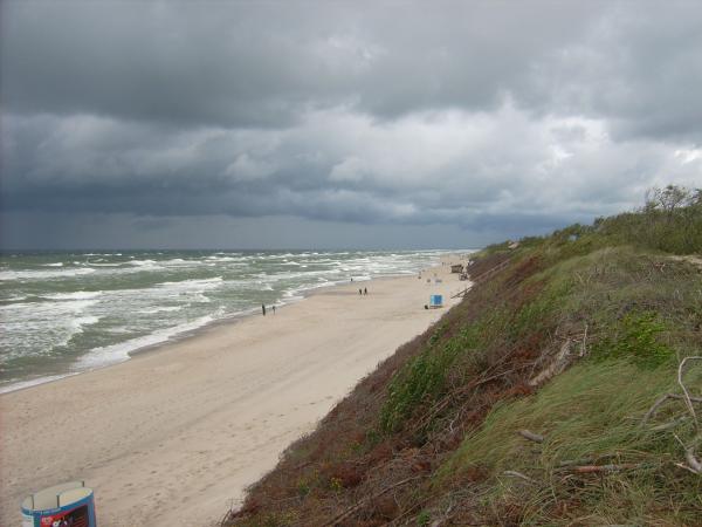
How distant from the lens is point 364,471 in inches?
217

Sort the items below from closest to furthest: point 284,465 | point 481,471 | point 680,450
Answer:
point 680,450 → point 481,471 → point 284,465

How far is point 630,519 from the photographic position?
2549 millimetres

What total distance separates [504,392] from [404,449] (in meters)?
1.32

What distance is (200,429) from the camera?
39.3 feet

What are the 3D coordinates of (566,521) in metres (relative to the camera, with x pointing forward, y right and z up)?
(2.69, 1.22, -1.45)

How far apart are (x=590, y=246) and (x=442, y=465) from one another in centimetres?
1073

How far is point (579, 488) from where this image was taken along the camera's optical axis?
2.91 m

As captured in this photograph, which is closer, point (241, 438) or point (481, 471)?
point (481, 471)

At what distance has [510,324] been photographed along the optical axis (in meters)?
7.07

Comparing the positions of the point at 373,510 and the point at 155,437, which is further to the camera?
the point at 155,437

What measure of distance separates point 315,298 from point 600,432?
35902 mm

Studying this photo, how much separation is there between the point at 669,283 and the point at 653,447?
4534mm

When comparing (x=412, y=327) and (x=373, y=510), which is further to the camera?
(x=412, y=327)

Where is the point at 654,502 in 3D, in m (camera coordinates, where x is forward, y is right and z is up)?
(2.63, 1.67, -1.32)

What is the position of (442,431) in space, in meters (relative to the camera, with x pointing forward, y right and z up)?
(5.39, 1.04, -1.90)

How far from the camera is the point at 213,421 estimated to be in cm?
1247

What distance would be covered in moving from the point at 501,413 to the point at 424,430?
56.3 inches

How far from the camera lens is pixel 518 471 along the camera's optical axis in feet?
11.0

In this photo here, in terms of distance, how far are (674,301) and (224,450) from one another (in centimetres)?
888

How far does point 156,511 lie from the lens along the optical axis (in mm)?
8062

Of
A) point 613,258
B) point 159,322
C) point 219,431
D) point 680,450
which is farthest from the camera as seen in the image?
point 159,322

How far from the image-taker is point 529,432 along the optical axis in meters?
3.69
